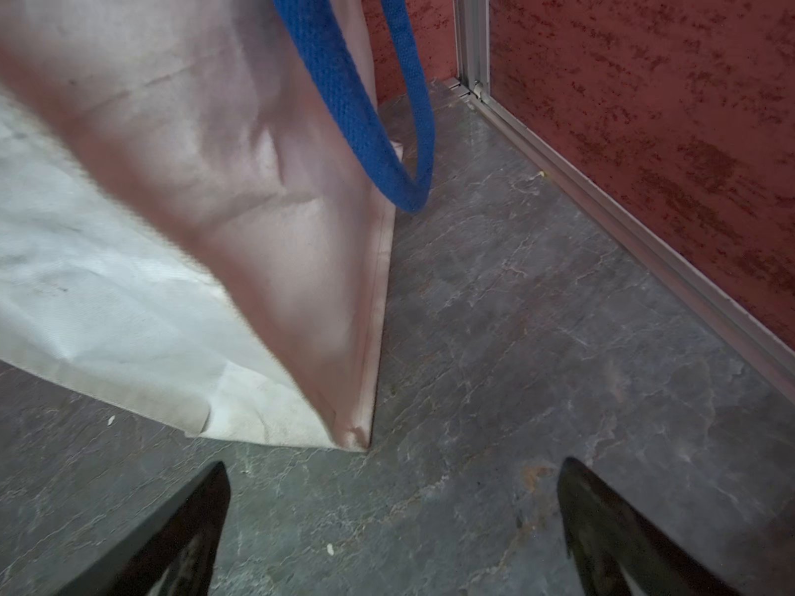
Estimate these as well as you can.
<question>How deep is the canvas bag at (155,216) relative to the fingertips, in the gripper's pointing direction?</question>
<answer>3.0 cm</answer>
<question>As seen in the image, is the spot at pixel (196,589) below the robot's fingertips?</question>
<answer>yes</answer>
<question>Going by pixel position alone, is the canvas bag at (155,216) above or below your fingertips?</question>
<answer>above</answer>
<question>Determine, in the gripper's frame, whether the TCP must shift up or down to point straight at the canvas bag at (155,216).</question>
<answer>up</answer>
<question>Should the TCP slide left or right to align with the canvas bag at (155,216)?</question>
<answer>left</answer>
